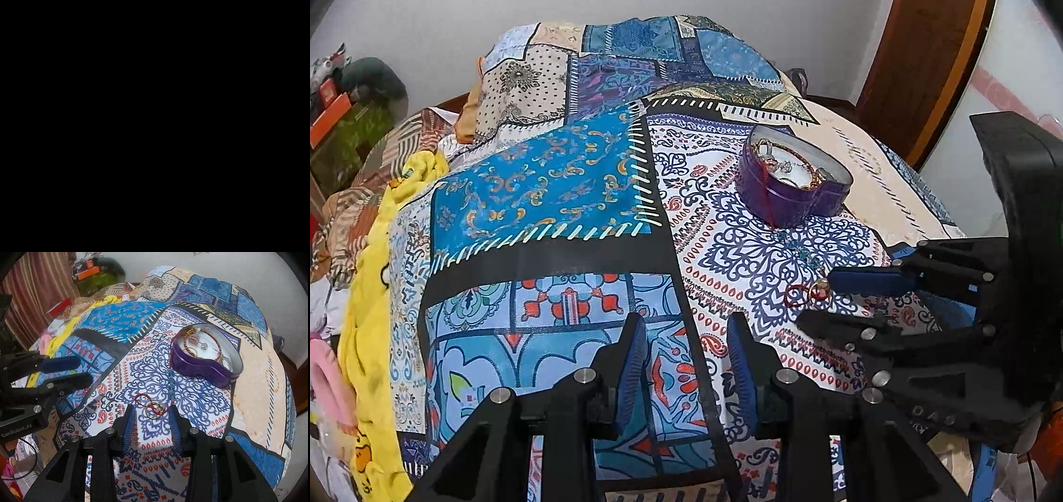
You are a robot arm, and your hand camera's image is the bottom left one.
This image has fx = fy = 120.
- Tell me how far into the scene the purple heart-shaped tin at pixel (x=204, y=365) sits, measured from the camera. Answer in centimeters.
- Roughly 13 centimeters.
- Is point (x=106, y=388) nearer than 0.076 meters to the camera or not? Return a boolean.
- false
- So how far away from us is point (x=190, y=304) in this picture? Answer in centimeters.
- Looks like 22 centimeters.
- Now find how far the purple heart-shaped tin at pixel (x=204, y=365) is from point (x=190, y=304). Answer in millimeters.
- roughly 186 millimeters
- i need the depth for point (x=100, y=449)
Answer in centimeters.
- Around 6 centimeters.
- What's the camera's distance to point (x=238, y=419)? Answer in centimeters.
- Roughly 11 centimeters from the viewpoint.
